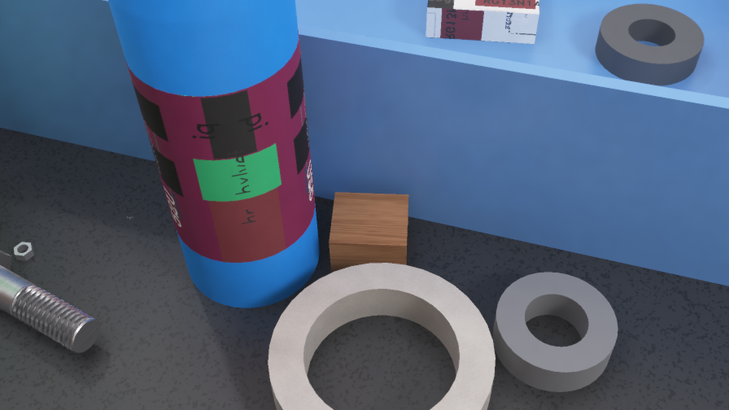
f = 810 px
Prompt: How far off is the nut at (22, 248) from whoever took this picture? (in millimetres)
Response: 471

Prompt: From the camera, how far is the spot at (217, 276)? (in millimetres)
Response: 425

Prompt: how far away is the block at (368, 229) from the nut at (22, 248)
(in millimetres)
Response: 203

